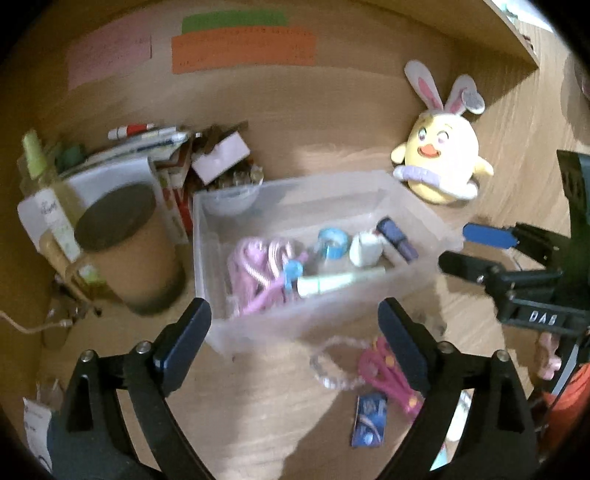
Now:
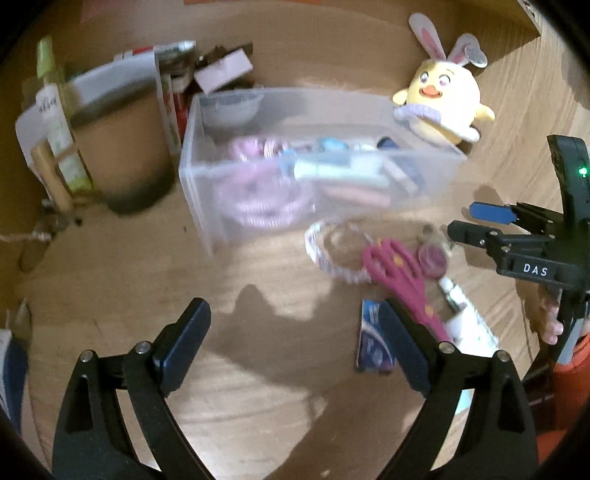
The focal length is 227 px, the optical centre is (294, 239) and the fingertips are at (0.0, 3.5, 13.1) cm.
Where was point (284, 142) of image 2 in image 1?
[287, 243]
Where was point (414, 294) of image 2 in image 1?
[401, 391]
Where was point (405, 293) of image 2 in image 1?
[393, 393]
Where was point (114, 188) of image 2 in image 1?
[132, 297]
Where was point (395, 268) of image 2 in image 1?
[386, 369]
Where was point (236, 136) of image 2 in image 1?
[241, 235]
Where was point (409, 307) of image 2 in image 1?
[395, 402]
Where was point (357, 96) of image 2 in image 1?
[355, 175]
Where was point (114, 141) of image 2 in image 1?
[125, 265]
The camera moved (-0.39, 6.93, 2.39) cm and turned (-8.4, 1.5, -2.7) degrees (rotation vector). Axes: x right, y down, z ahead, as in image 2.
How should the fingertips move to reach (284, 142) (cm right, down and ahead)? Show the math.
Same point in image 1: (287, 243)
Lens distortion: too large to triangulate
Depth ≈ 22.9 cm
Right of the camera ≈ -1.1 cm
Down from the camera ≈ -10.4 cm
Offset = (right, down, depth) - fingertips = (-1.1, -10.4, 22.9) - (0.0, 3.5, 13.1) = (-1.1, -13.9, 9.8) cm
Is that point where the fingertips would close? no
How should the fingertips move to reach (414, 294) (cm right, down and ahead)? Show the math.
Same point in image 1: (401, 391)
Lens distortion: too large to triangulate
Depth ≈ 13.6 cm
Right of the camera ≈ 8.2 cm
Down from the camera ≈ 3.8 cm
Offset = (right, down, depth) - fingertips = (8.2, 3.8, 13.6) - (0.0, 3.5, 13.1) = (8.2, 0.3, 0.5) cm
Is that point where the fingertips would close? no
